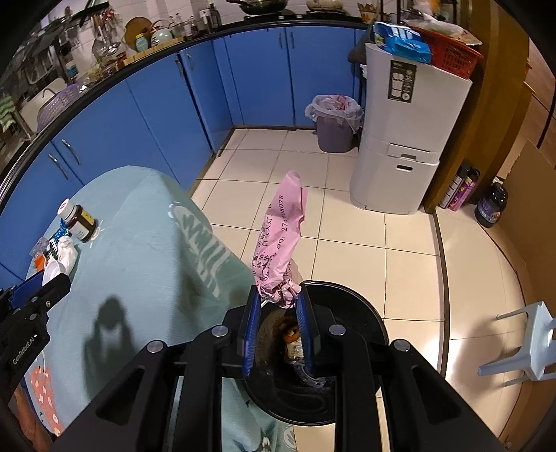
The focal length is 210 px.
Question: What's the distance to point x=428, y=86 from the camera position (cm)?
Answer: Approx. 39.1 cm

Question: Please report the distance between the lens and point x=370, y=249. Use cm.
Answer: Approx. 83.6 cm

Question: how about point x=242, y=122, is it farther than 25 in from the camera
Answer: Yes

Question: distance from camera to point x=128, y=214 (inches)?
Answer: Approx. 9.8 in

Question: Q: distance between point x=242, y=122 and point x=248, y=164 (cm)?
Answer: Approx. 46.5 cm

